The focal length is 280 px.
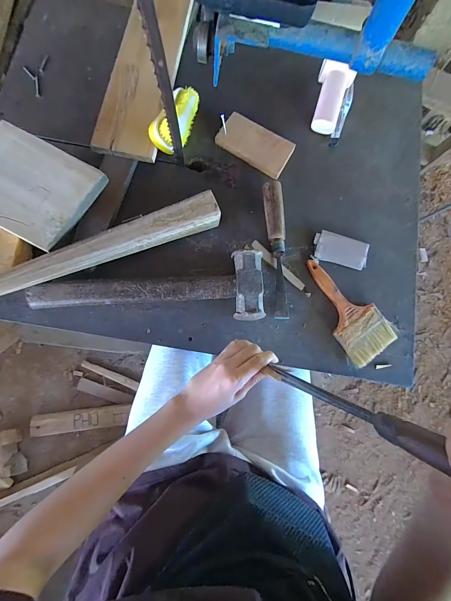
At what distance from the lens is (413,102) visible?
0.58 meters

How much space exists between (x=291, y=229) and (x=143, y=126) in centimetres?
31.6

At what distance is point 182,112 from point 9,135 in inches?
10.32

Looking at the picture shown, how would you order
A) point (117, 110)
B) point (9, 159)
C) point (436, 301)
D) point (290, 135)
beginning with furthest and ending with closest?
point (436, 301), point (290, 135), point (117, 110), point (9, 159)

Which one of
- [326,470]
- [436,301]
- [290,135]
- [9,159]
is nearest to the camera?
[9,159]

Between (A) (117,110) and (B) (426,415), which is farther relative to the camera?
(B) (426,415)

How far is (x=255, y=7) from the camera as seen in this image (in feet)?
0.82

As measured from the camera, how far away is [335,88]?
0.51 metres

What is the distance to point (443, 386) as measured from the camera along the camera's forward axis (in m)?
1.27

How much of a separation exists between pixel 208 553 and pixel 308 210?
0.53 meters

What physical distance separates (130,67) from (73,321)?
18.06 inches

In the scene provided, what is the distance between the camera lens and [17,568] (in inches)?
10.32

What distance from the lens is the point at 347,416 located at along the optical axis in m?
1.19

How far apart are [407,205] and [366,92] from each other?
0.26 metres

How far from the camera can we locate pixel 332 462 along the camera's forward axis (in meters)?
1.17

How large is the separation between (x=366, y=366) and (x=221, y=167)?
1.415ft

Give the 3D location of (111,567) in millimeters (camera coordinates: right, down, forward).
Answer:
(-131, 308, 321)

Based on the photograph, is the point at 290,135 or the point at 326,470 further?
the point at 326,470

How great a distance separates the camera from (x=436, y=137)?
1.24m

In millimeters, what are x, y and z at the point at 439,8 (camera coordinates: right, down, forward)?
(643, -875, 834)

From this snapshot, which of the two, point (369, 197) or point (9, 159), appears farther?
point (369, 197)

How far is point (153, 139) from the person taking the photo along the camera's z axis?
1.511ft

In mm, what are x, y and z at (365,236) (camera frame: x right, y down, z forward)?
(258, -119, 514)
